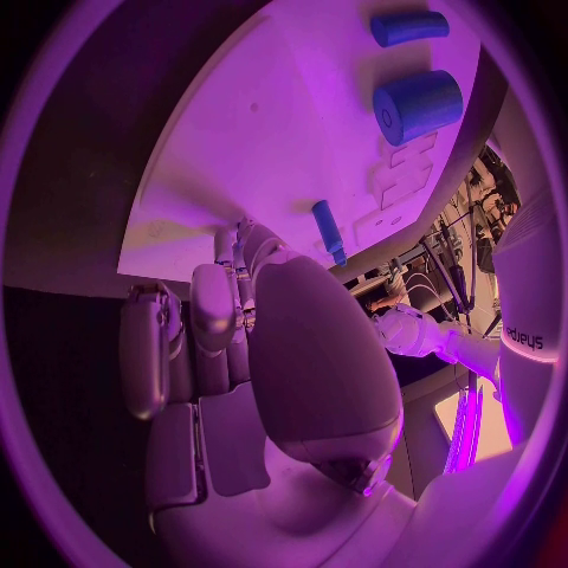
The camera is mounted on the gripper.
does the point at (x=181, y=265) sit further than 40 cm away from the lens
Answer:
No.
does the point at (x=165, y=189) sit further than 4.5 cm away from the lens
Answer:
Yes.
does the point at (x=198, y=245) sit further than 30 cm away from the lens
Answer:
No.
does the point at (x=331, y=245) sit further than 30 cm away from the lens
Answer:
No.
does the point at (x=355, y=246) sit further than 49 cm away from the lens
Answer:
No.
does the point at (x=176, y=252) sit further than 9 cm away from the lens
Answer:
Yes.
